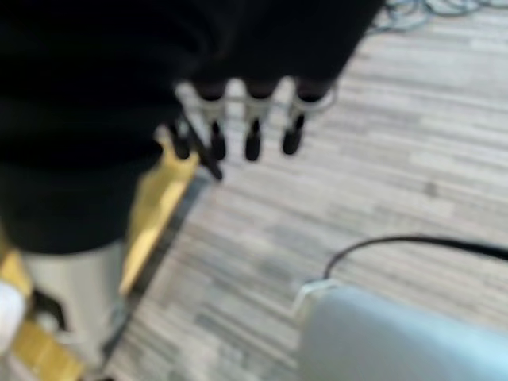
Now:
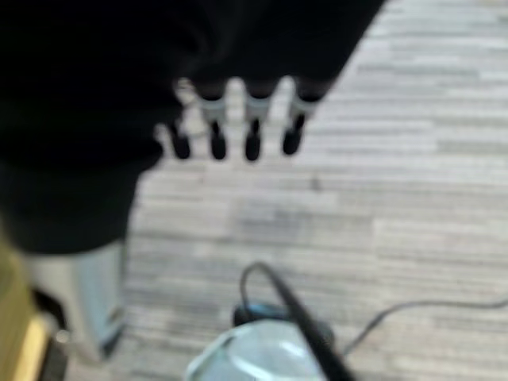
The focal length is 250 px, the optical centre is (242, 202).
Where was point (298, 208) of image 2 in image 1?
[403, 208]
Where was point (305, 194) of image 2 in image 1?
[415, 197]
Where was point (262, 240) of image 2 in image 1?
[353, 228]
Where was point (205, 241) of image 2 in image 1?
[294, 213]
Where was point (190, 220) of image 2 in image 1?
[284, 190]
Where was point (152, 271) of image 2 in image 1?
[238, 225]
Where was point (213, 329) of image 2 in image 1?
[284, 294]
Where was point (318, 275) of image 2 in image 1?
[408, 282]
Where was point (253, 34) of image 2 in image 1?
on the gripper
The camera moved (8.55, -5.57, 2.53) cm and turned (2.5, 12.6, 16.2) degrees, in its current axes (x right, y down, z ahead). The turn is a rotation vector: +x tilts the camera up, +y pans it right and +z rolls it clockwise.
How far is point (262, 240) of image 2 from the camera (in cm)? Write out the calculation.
Match in image 1: (353, 228)
Lens distortion: small
Corrected for the turn = (353, 228) rotated by (-2.5, -12.6, -16.2) degrees = (297, 214)
Shift in x = 297 - 262 = 35 px
Pixels from centre = 297 - 242 = 55 px
Depth = (focal length * move right - pixels from centre * move ahead) / shift = (250 * 8.55 - 55 * 2.53) / 35 = (2137.5 - 139.15) / 35 = 1998.35 / 35 = 57.1 cm
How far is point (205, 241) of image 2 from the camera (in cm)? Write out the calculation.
Match in image 1: (294, 213)
Lens distortion: small
Corrected for the turn = (294, 213) rotated by (-2.5, -12.6, -16.2) degrees = (242, 216)
Shift in x = 242 - 205 = 37 px
Pixels from centre = 242 - 242 = 0 px
Depth = (focal length * move right - pixels from centre * move ahead) / shift = (250 * 8.55 - 0 * 2.53) / 37 = (2137.5 - 0) / 37 = 2137.5 / 37 = 57.8 cm
